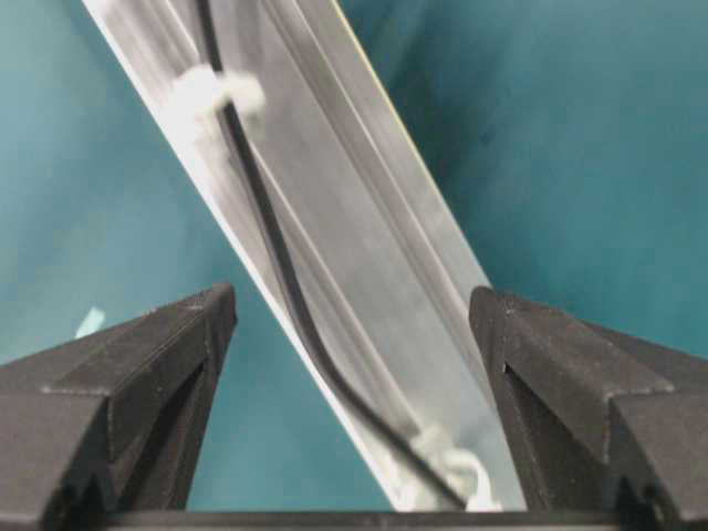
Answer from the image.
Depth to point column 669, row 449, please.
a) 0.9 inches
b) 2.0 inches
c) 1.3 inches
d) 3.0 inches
d) 3.0 inches
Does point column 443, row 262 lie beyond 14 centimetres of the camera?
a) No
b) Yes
b) Yes
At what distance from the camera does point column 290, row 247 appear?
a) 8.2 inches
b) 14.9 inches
a) 8.2 inches
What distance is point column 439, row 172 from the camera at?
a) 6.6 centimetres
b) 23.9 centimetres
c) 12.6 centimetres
b) 23.9 centimetres
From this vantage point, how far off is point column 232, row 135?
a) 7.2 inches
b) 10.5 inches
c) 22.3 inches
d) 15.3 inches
a) 7.2 inches
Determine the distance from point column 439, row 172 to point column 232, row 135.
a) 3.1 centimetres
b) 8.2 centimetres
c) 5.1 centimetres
b) 8.2 centimetres
